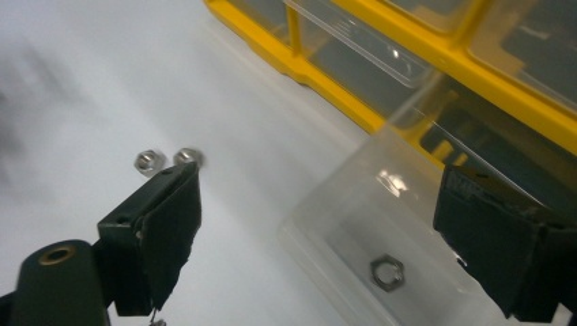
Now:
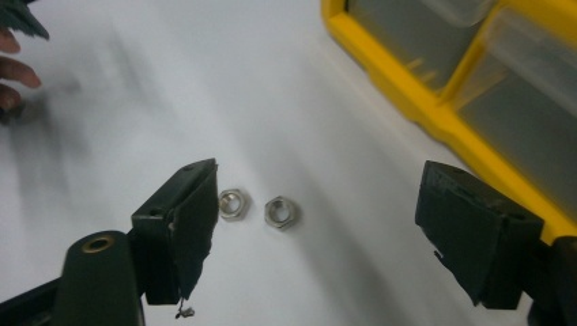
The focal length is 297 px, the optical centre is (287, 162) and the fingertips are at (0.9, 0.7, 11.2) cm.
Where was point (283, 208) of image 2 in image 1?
[187, 155]
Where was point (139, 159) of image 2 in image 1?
[69, 146]
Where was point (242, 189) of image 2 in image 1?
[155, 149]
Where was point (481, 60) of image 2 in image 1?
[299, 15]
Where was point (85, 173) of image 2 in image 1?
[22, 165]
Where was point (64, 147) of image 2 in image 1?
[0, 149]
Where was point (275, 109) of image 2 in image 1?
[178, 85]
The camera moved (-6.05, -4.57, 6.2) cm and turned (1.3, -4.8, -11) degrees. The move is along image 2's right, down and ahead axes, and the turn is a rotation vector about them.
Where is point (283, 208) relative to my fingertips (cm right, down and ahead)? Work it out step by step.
In image 1: (187, 155)
Lens distortion: small
With the camera's turn undone = (187, 155) rotated by (-1.3, 4.8, 11) degrees = (216, 146)
Shift in x = 216 - 283 = -67 px
Pixels from centre = 216 - 287 = -71 px
Depth = (focal length * move right - pixels from centre * move ahead) / shift = (297 * (-6.05) - (-71) * 6.2) / (-67) = (-1796.85 - (-440.2)) / (-67) = -1356.65 / (-67) = 20.2 cm
Right of the camera = (x - centre x) * depth / focal length = (283 - 287) * 20.2 / 297 = -0.3 cm
Down from the camera = (y - centre y) * depth / focal length = (208 - 162) * 20.2 / 297 = 3.1 cm
From the fingertips = (right, down, depth) - fingertips = (-0.3, 3.1, 20.2) - (0.9, 0.7, 11.2) = (-1.2, 2.4, 9.0) cm
Between the fingers? no
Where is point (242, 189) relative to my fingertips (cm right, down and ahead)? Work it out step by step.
In image 1: (155, 149)
Lens distortion: small
With the camera's turn undone = (155, 149) rotated by (-1.3, 4.8, 11) degrees = (188, 134)
Shift in y = 134 - 189 = -55 px
Pixels from centre = 134 - 162 = -28 px
Depth = (focal length * move down - pixels from centre * move ahead) / shift = (297 * (-4.57) - (-28) * 6.2) / (-55) = (-1357.29 - (-173.6)) / (-55) = -1183.69 / (-55) = 21.5 cm
Right of the camera = (x - centre x) * depth / focal length = (242 - 287) * 21.5 / 297 = -3.3 cm
Down from the camera = (y - centre y) * depth / focal length = (189 - 162) * 21.5 / 297 = 2.0 cm
From the fingertips = (right, down, depth) - fingertips = (-3.3, 2.0, 21.5) - (0.9, 0.7, 11.2) = (-4.2, 1.3, 10.3) cm
Between the fingers? no
